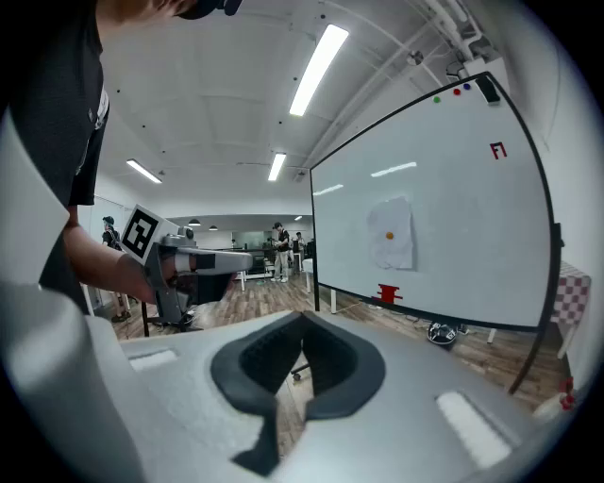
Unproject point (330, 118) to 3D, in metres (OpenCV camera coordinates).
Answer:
(0.591, -2.570, 2.436)

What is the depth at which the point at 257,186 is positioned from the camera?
166.49 inches

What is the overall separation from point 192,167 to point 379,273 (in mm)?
5285

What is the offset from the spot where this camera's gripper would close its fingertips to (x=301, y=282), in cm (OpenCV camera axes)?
(-2.6, 114.5, 383.2)

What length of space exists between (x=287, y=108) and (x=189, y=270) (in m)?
3.329

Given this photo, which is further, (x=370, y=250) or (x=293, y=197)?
(x=293, y=197)

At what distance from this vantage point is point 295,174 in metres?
4.524

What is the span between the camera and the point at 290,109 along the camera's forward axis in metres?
1.445

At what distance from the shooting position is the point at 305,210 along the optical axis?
15.738 feet

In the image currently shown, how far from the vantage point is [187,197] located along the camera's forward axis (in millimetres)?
3608

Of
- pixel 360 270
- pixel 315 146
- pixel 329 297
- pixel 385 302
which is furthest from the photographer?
pixel 315 146

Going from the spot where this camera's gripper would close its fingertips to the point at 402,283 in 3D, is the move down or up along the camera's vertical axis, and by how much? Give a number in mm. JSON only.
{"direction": "down", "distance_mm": 133}

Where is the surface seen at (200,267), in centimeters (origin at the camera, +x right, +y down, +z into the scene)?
(-14.5, 3.9, 17.6)

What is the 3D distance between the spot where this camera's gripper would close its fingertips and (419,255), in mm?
591

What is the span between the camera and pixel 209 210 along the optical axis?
388.4 centimetres

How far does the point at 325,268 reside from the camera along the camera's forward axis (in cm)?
98.3

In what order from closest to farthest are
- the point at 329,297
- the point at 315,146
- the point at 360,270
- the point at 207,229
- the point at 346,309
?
the point at 360,270 < the point at 346,309 < the point at 329,297 < the point at 315,146 < the point at 207,229

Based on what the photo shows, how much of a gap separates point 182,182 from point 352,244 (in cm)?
516.4

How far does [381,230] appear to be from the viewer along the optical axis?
0.607 m

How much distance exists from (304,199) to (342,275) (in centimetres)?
426.1

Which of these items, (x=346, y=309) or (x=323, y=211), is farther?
(x=346, y=309)

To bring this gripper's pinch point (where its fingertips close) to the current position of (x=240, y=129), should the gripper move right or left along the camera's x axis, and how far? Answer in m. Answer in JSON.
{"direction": "left", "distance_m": 1.408}

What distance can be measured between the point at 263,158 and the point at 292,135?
115.1 cm

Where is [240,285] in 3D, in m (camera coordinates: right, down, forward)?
(-1.713, 1.239, 3.633)

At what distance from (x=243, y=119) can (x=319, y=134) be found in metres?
1.731

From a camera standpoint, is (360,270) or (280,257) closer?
(360,270)

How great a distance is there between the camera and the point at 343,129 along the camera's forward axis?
8.910ft
